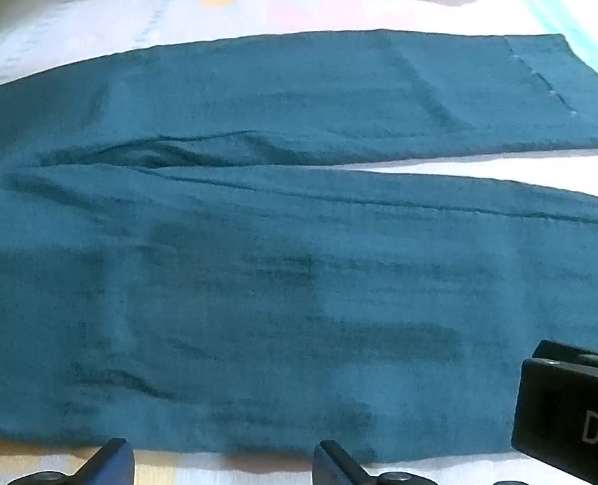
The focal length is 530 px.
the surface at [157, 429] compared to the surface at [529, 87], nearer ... The surface at [157, 429].
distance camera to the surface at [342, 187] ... 37.9 centimetres.
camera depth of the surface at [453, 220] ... 37.0 centimetres.
